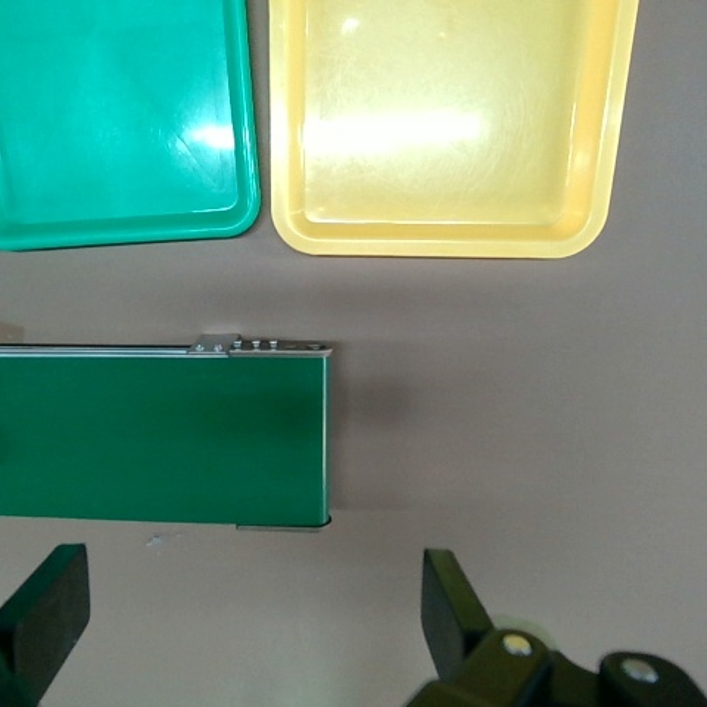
My fingers need to get to the yellow tray seen at (x=451, y=125). Left or right, up or down, forward or back, by how much each, in centimetres? No need to be exact. Count right and down and forward as positive.
[14, -21, 32]

Relative to the gripper, is the belt seen at (x=117, y=436) on the left? Answer yes or no.
yes

Determine if the end effector, advanced 13 cm along its pointing direction, would still be short of the belt seen at (x=117, y=436). Answer yes or no.
yes

